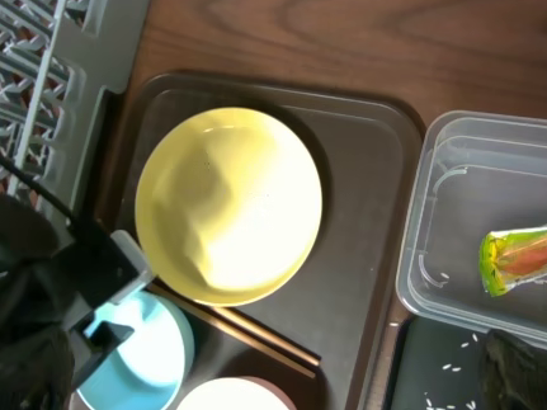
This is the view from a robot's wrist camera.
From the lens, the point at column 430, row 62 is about 14.7 in away.
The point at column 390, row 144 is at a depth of 14.6 in.
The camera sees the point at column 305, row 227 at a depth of 14.9 in.
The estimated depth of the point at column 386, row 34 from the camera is 15.2 in.
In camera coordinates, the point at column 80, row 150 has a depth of 16.4 in.
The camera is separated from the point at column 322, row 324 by 14.5 in.
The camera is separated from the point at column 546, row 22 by 13.9 in.
